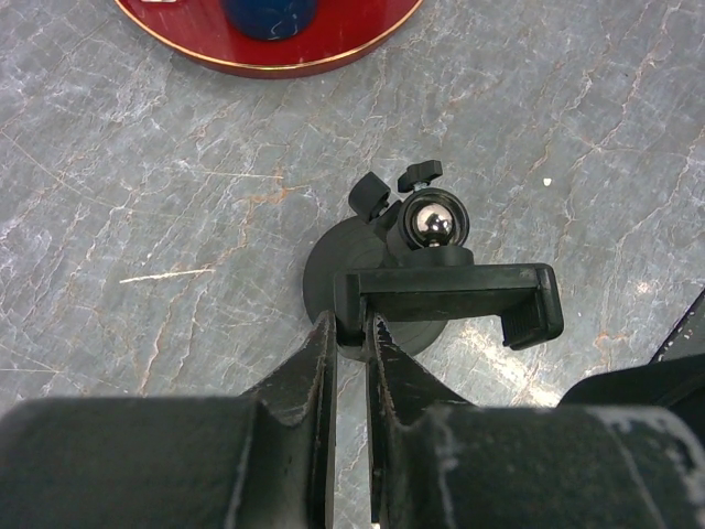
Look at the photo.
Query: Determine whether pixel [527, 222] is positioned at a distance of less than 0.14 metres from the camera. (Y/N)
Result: N
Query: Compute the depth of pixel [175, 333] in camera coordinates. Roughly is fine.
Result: 31 centimetres
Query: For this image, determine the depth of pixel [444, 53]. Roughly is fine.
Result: 37 centimetres
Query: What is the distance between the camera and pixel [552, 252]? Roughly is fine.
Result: 34 centimetres
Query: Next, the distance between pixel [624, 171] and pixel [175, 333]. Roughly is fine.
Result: 38 centimetres
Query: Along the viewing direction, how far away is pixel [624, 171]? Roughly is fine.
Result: 36 centimetres
